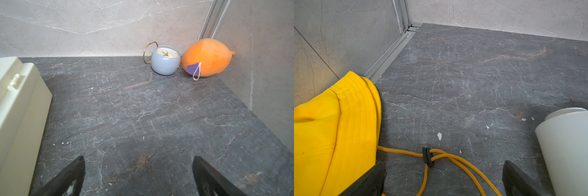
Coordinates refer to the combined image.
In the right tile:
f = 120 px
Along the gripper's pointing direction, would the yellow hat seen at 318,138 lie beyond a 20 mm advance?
Yes
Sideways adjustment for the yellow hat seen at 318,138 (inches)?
left 5.9
